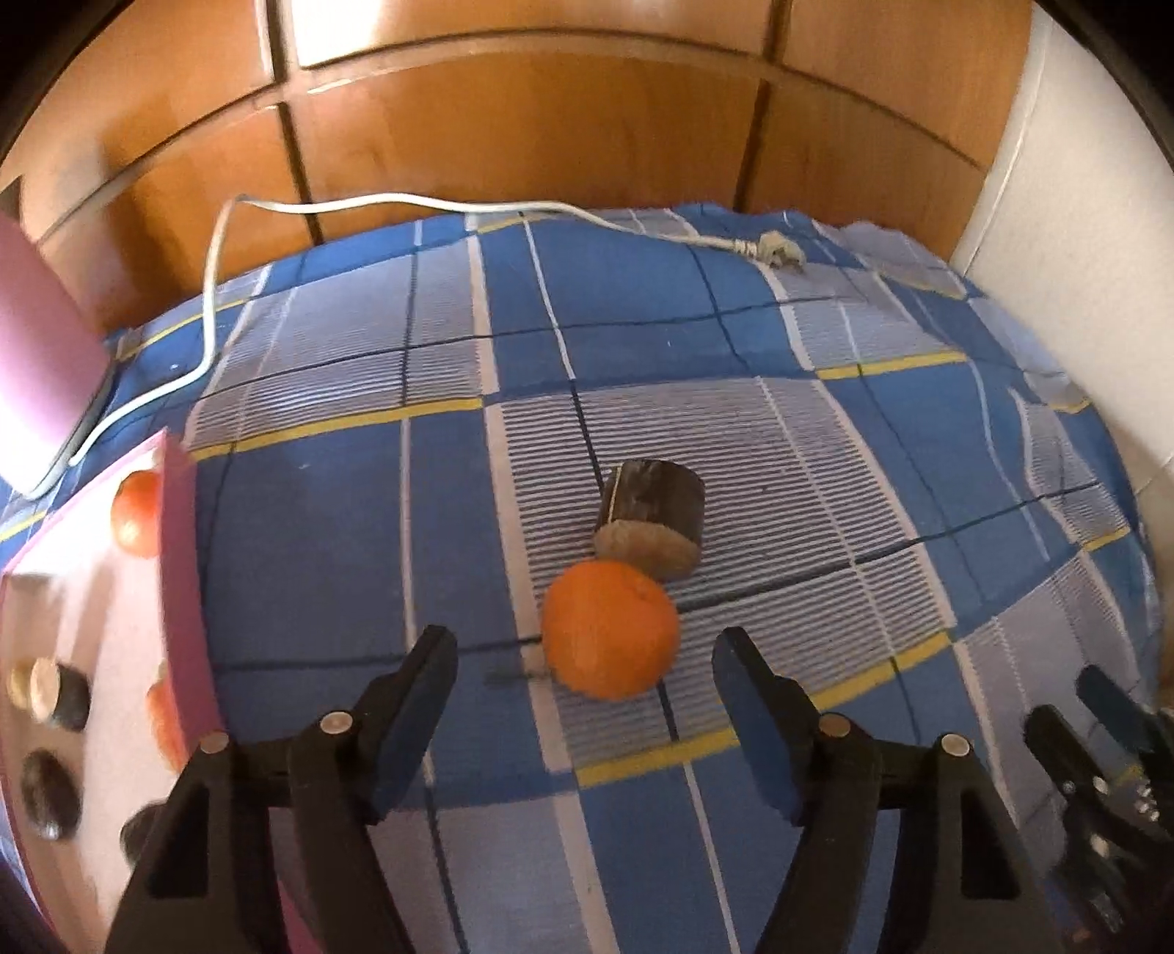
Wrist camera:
Prompt: the orange @ x=609, y=621 how wide
Response: 3.7 cm

